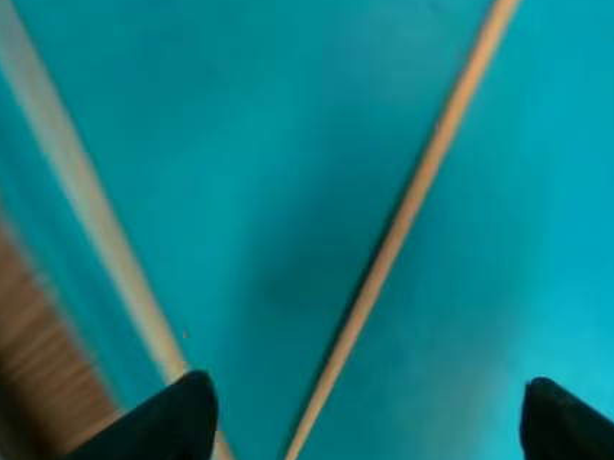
Q: Q: distance between the point at 34,90 and the point at 82,405?
A: 23.9 centimetres B: 8.5 centimetres C: 14.3 centimetres
A: C
Q: Need depth of the point at 559,375 from the camera.
A: 38.9 centimetres B: 19.0 centimetres
A: B
Q: Say the depth of the point at 82,405.
A: 16.8 centimetres B: 23.7 centimetres
A: B
